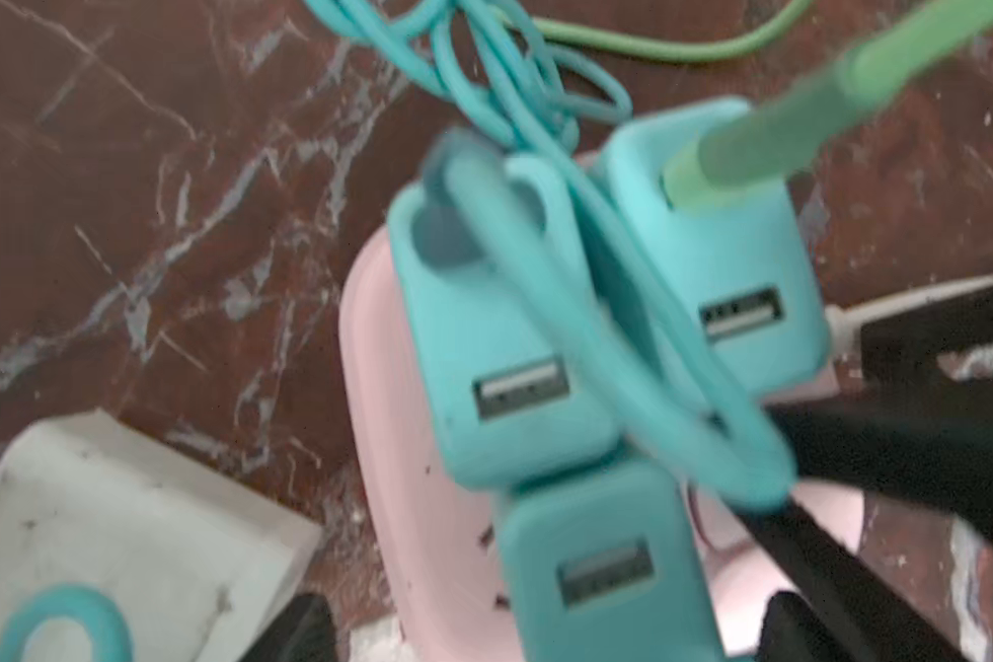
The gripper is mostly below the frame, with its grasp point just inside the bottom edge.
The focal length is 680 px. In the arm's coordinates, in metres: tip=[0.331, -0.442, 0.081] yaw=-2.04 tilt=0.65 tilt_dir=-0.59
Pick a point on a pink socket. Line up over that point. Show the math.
Pink socket: pixel (411, 588)
Where the gripper would land: (542, 639)
Gap right in the image ≈ -0.021 m
Gap up in the image ≈ -0.004 m
Image right, in the arm's axes = (cos(yaw), sin(yaw)) = (cos(-2.04), sin(-2.04)) = (-0.452, -0.892)
Image up, in the arm's axes = (-sin(yaw), cos(yaw)) = (0.892, -0.452)
Move = gap right × image right + gap up × image up = -0.021 × (-0.452, -0.892) + (-0.004) × (0.892, -0.452) = (0.006, 0.021) m
New position = tip + move = (0.331, -0.442) + (0.006, 0.021) = (0.337, -0.421) m
Length of the move = √(0.006² + 0.021²) = 0.022 m
Lined up before the move (within 0.02 m)? 0.022 ≥ 0.02, so no
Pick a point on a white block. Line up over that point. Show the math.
White block: pixel (168, 532)
Where the gripper would land: (542, 639)
Gap right in the image ≈ -0.066 m
Gap up in the image ≈ 0.007 m
Image right, in the arm's axes = (cos(yaw), sin(yaw)) = (cos(-2.04), sin(-2.04)) = (-0.452, -0.892)
Image up, in the arm's axes = (-sin(yaw), cos(yaw)) = (0.892, -0.452)
Move = gap right × image right + gap up × image up = -0.066 × (-0.452, -0.892) + 0.007 × (0.892, -0.452) = (0.036, 0.056) m
New position = tip + move = (0.331, -0.442) + (0.036, 0.056) = (0.367, -0.386) m
Length of the move = √(0.036² + 0.056²) = 0.067 m
Lined up before the move (within 0.02 m)? 0.067 ≥ 0.02, so no
